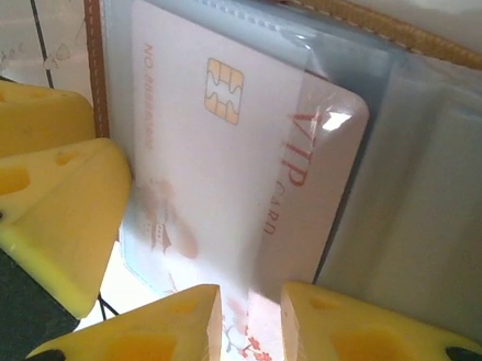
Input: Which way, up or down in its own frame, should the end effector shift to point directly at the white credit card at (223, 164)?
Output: Up.
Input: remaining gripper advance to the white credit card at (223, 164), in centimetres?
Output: 1.1 cm.
